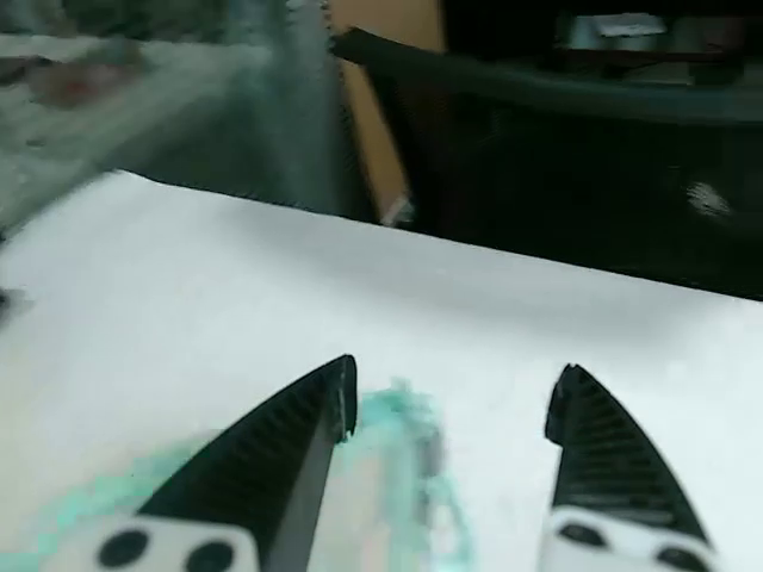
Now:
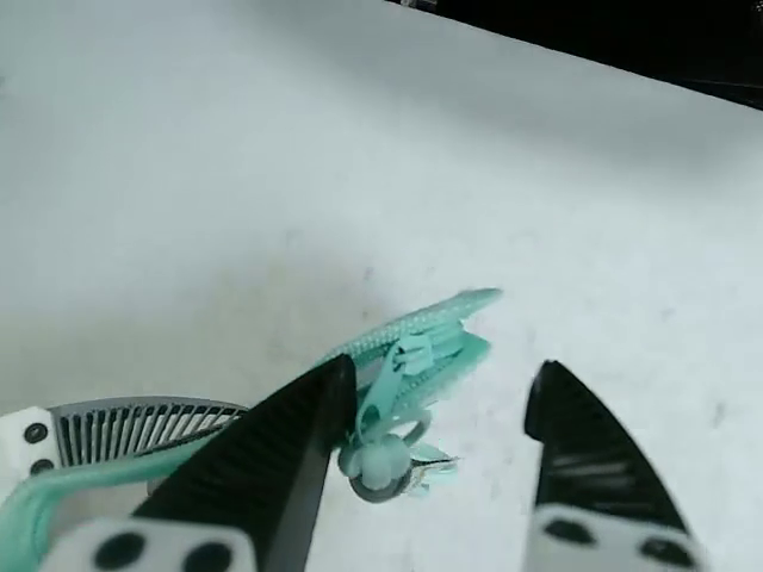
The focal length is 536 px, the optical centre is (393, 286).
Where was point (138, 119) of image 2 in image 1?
[144, 324]
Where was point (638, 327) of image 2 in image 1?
hidden
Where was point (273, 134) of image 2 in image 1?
[263, 329]
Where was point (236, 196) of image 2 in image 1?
[228, 385]
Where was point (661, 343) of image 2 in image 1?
hidden
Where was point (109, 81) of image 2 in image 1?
[120, 294]
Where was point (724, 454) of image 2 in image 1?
out of view
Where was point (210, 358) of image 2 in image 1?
hidden
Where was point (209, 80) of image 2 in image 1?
[209, 288]
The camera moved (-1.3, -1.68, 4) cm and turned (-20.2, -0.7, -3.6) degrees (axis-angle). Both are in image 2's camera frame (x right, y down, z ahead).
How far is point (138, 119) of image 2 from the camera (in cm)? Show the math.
Same point in image 1: (144, 324)
Lens distortion: small
Without the rotation = (144, 324) rotated by (20.2, 0.7, 3.6) degrees = (145, 115)
Parallax in x = 145 - 138 = 7 px, too small to triangulate
Depth by eye ≈ 45.0 cm
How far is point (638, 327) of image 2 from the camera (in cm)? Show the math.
Same point in image 1: hidden, so can't triangulate
Depth by eye ≈ 33.8 cm
